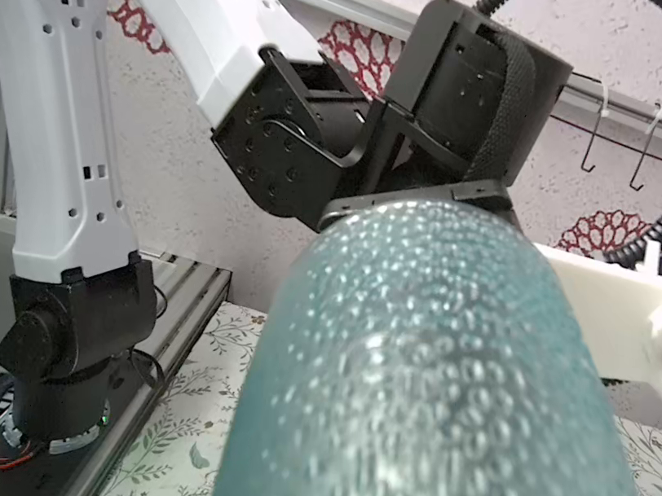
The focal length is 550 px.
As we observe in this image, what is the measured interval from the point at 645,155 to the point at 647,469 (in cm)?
36.7

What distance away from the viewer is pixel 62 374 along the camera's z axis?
1.400 ft

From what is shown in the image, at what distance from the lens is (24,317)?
1.359 ft

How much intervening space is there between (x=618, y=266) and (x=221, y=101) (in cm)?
20.9

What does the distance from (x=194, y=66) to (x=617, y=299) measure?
0.24 m

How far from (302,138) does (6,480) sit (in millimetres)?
336

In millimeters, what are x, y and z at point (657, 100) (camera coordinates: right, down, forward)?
(411, -174, 620)

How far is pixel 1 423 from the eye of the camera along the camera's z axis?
0.48m

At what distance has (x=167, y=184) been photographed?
29.66 inches

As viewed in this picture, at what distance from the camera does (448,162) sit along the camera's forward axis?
0.23 m

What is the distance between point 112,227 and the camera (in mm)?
416

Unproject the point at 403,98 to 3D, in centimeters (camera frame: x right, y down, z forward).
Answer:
(3.5, -6.4, 24.5)

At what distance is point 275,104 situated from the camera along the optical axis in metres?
0.27

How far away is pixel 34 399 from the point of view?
1.467 feet

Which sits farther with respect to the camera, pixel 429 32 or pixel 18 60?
pixel 18 60

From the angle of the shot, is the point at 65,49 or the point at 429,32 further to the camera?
the point at 65,49

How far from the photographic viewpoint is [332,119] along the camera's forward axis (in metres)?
0.28

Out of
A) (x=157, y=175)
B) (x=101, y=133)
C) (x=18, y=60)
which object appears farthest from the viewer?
(x=157, y=175)

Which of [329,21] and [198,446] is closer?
[198,446]

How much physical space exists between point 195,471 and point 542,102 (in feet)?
1.33

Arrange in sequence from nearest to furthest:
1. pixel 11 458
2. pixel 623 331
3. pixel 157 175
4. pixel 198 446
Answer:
pixel 623 331 < pixel 11 458 < pixel 198 446 < pixel 157 175

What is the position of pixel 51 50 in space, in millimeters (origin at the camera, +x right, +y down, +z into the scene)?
(-166, -114, 366)

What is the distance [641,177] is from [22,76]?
65.2 cm
